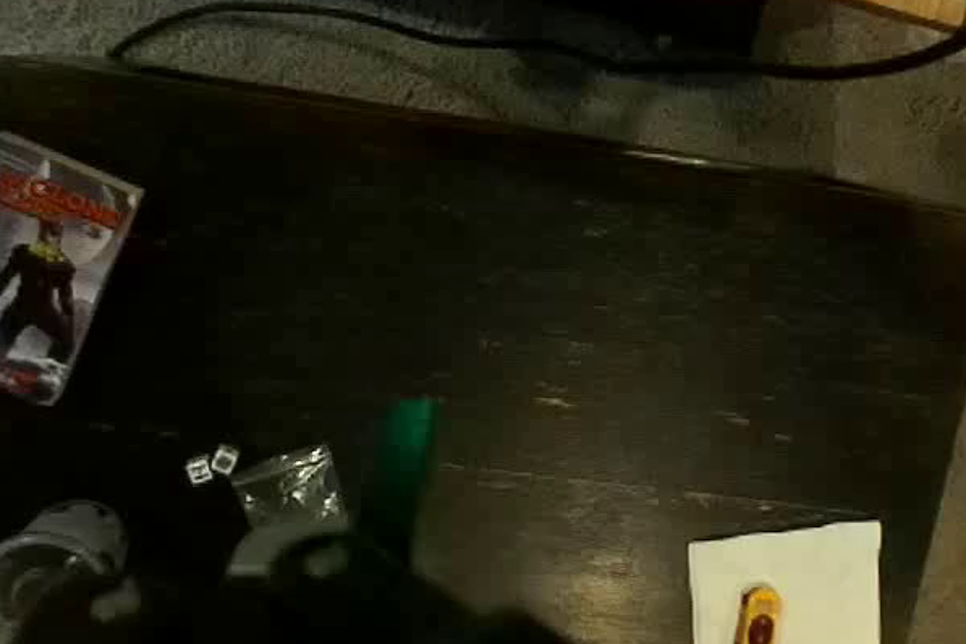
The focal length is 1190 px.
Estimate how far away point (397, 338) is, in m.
0.940
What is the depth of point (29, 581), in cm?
78.9
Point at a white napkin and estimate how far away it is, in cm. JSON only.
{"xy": [830, 609], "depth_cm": 102.4}
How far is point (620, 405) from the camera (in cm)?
97.0
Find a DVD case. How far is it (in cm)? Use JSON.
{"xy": [31, 269], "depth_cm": 90.0}
